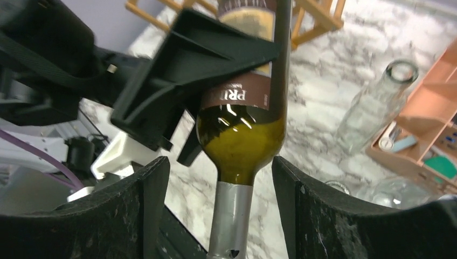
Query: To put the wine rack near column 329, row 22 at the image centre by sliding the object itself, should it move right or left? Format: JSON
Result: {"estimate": "left"}
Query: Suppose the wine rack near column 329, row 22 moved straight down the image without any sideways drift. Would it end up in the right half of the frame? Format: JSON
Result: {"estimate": "yes"}
